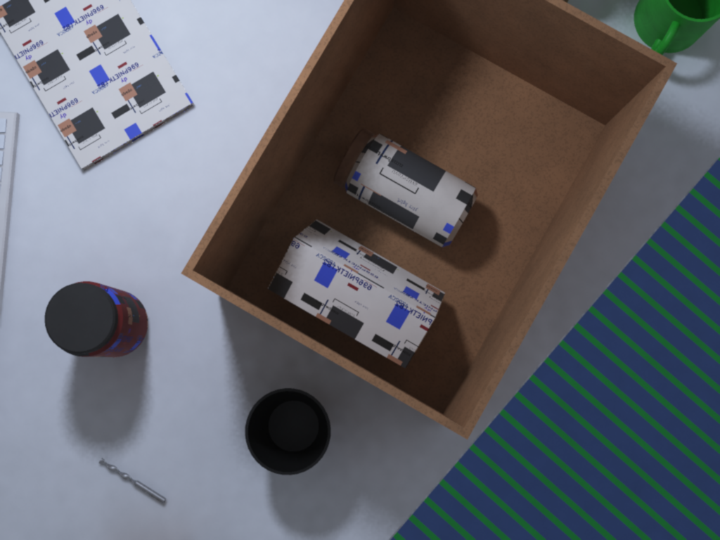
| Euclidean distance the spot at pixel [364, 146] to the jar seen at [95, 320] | 33.6 cm. |
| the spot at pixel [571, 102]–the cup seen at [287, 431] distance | 49.7 cm. |
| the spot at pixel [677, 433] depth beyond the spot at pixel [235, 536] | 74.0 cm. |
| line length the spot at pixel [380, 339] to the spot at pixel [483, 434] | 87.7 cm. |
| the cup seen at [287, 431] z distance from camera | 104.9 cm. |
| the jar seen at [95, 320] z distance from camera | 92.7 cm. |
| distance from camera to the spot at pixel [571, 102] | 107.3 cm. |
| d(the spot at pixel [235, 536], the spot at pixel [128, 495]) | 12.9 cm. |
